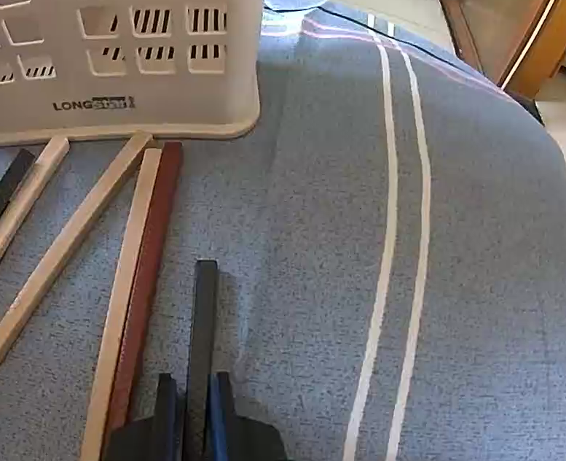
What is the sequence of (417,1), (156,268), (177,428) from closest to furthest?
1. (177,428)
2. (156,268)
3. (417,1)

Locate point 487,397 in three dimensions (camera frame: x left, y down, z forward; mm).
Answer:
(-70, 52, 129)

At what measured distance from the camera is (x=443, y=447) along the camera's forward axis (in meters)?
0.121

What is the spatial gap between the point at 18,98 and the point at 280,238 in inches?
4.45

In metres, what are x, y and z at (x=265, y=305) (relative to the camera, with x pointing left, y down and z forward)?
(0.005, 0.023, 0.138)

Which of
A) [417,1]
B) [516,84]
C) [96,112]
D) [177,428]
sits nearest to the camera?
[177,428]

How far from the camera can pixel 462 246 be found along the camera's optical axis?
15.8 cm

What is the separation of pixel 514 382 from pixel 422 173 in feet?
0.281

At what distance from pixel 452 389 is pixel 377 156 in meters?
0.091

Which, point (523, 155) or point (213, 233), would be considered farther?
point (523, 155)

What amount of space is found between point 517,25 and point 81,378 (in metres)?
0.981

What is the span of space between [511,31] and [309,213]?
0.917 meters

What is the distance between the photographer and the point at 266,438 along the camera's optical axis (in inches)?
3.53

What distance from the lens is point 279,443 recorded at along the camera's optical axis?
90mm

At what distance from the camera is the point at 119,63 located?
0.143 m

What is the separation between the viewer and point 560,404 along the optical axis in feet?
0.414

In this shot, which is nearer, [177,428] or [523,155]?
[177,428]

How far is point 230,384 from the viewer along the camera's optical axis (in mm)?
111

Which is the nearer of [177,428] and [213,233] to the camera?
[177,428]

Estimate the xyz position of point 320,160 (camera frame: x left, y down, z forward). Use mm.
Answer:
(-15, -27, 171)

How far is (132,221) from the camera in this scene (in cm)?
14.5

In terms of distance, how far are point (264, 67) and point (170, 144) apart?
0.217ft

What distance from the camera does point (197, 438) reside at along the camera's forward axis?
0.356ft
